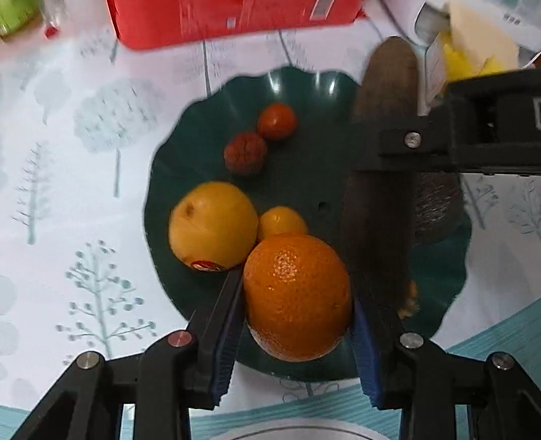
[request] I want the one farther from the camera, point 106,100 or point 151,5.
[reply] point 106,100
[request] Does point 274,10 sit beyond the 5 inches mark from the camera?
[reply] yes
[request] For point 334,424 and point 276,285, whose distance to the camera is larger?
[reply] point 334,424
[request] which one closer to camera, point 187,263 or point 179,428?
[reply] point 179,428
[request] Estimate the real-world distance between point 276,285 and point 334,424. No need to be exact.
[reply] around 6 inches
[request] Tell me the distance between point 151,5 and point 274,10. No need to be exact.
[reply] around 5 inches
